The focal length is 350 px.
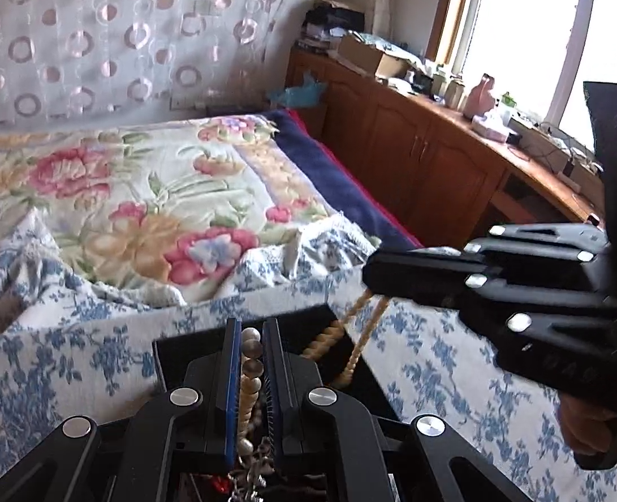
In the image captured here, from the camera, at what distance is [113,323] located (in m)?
0.248

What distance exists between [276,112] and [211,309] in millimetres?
1289

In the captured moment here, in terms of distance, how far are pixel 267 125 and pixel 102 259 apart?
3.018ft

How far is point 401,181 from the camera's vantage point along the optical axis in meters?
1.564

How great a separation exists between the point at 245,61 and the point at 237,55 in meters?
0.068

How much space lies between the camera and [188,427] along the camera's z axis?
0.069 metres

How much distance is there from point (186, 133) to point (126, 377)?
1100 millimetres

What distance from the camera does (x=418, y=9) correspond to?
1.594m

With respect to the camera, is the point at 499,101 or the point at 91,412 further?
the point at 499,101

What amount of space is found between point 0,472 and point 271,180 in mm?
988

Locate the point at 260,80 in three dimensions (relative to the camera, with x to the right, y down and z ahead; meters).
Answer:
(-0.270, -1.056, 1.965)

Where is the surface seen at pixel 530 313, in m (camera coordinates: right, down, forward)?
(0.076, 0.021, 0.099)

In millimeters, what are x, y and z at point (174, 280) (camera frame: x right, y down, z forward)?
(-257, 59, 637)

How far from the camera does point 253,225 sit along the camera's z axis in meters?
0.836

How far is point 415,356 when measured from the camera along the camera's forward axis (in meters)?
0.308

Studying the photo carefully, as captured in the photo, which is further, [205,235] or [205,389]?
[205,235]

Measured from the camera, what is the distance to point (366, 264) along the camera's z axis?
0.482 feet

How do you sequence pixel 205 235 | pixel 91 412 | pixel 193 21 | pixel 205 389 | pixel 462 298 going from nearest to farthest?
pixel 205 389, pixel 462 298, pixel 91 412, pixel 205 235, pixel 193 21

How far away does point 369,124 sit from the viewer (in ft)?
5.381

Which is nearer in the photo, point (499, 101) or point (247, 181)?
point (247, 181)

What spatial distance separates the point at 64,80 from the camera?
1.316 meters

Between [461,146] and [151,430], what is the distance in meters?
1.447

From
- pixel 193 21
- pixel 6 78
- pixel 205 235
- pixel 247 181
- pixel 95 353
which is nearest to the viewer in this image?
pixel 95 353
